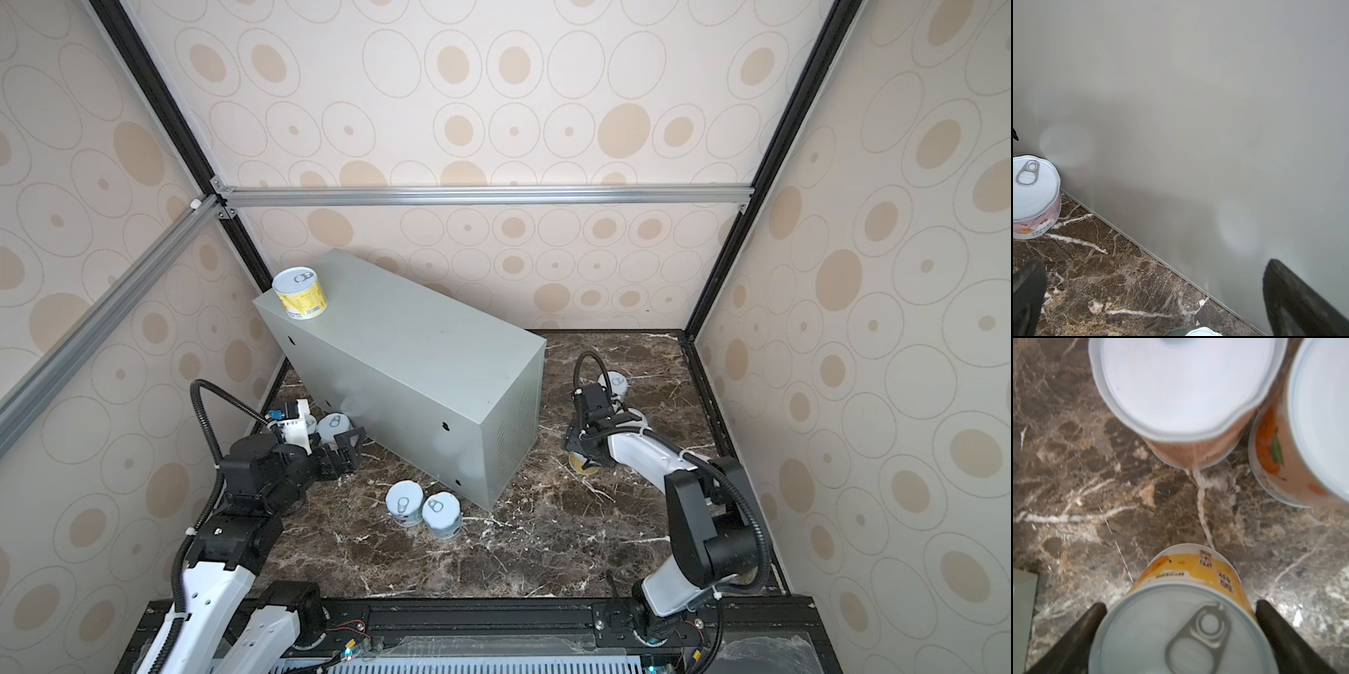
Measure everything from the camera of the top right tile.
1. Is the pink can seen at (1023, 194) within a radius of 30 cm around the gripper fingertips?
yes
